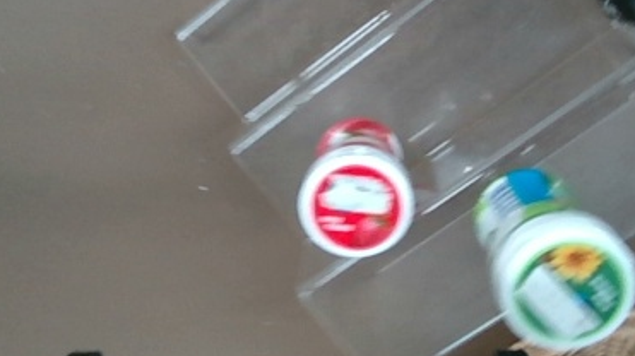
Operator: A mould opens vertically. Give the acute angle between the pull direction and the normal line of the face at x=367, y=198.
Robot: 2°.
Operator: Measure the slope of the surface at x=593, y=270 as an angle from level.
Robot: 4°.
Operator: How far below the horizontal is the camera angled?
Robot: 71°.
